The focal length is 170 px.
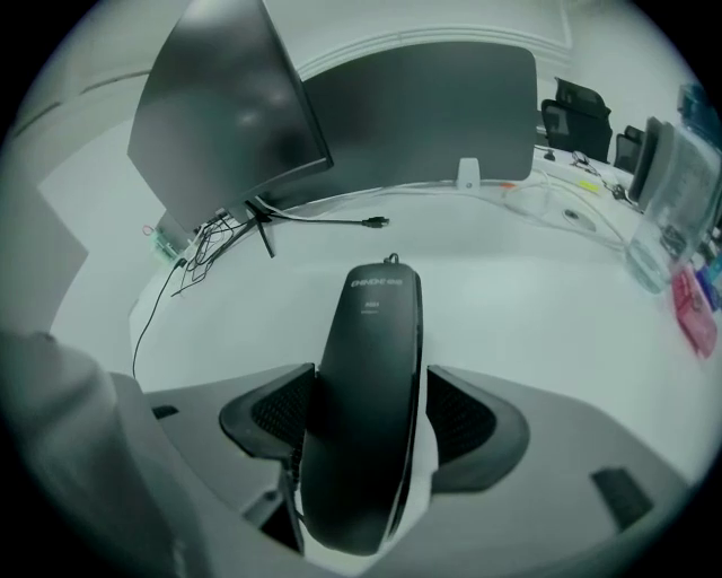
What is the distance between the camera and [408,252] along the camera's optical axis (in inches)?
9.11

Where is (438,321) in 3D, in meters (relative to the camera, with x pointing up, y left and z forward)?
(-0.038, -0.076, 0.166)

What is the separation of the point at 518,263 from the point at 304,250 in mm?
338

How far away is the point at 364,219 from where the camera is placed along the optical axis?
12.29 inches

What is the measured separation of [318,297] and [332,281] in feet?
0.096

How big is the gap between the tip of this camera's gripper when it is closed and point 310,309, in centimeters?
12.9

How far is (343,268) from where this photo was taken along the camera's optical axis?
0.246 meters

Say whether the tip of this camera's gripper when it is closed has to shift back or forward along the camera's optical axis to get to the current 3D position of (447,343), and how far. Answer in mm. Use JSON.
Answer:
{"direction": "forward", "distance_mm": 44}

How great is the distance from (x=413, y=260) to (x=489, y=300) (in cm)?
10.6

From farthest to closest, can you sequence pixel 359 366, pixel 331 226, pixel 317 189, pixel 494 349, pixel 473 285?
pixel 317 189
pixel 331 226
pixel 473 285
pixel 494 349
pixel 359 366

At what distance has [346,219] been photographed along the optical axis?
1.081ft

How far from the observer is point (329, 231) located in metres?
0.316

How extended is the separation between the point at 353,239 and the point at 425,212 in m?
0.137

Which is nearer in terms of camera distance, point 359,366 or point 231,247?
point 359,366

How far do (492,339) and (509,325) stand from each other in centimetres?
2.5

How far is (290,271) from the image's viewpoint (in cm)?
27.7

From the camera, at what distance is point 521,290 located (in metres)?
0.152

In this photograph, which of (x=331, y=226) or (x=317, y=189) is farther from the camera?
(x=317, y=189)

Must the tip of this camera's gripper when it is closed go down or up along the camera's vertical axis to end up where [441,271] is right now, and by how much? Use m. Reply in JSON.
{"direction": "up", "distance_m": 0.069}

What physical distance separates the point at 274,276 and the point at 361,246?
0.164 m

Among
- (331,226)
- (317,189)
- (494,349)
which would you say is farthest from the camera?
(317,189)

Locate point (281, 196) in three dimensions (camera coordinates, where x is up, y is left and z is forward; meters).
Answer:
(0.262, 0.249, 0.445)

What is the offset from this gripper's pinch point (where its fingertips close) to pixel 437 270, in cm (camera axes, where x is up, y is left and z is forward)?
(7.0, -9.7, 9.5)

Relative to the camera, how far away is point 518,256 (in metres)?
0.176

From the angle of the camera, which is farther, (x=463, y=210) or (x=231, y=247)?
(x=231, y=247)

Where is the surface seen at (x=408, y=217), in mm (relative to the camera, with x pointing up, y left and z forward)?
(118, -77, 281)

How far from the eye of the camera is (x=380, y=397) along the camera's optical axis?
0.239 feet
